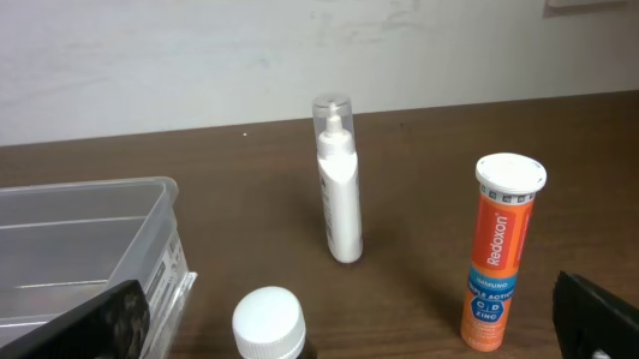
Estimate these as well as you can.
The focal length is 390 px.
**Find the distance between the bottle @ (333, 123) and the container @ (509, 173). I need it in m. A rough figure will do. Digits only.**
0.14

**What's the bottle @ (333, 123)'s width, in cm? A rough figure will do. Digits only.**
3

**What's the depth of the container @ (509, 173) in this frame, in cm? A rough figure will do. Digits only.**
20

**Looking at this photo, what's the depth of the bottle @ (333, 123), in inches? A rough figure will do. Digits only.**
12

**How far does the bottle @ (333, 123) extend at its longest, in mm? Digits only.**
145

